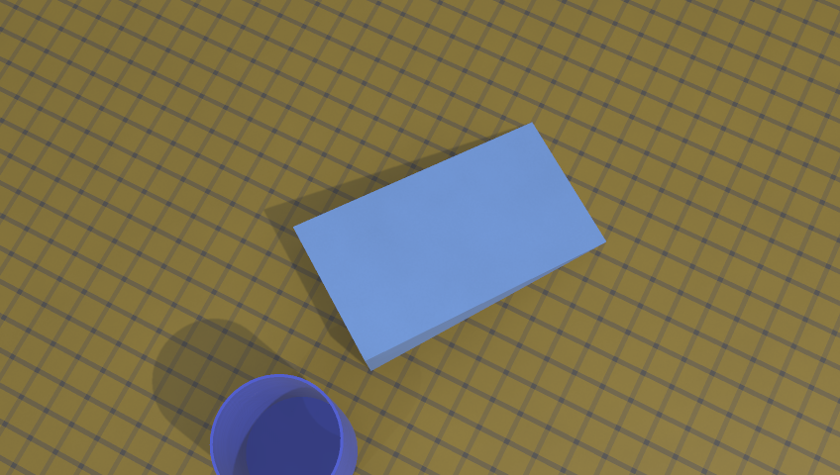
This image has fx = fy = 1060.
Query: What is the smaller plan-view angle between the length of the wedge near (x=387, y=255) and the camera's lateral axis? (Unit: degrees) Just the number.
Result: 29
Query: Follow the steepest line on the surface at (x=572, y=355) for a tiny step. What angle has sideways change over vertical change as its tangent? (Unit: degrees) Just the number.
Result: 90
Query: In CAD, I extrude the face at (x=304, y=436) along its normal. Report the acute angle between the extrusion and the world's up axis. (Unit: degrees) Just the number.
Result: 0
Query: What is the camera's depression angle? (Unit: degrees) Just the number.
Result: 75
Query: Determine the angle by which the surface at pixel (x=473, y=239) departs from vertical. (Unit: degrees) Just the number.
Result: 76
